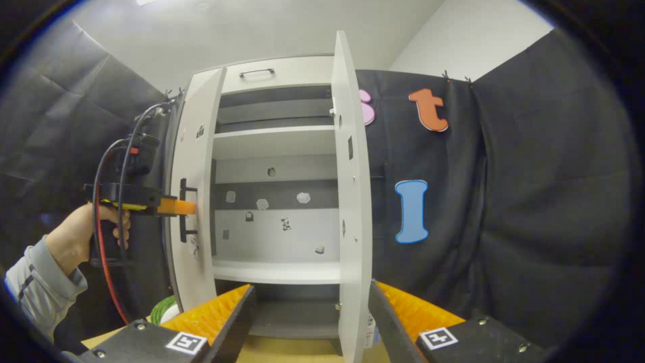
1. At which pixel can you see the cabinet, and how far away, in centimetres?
column 274, row 151, 76 cm
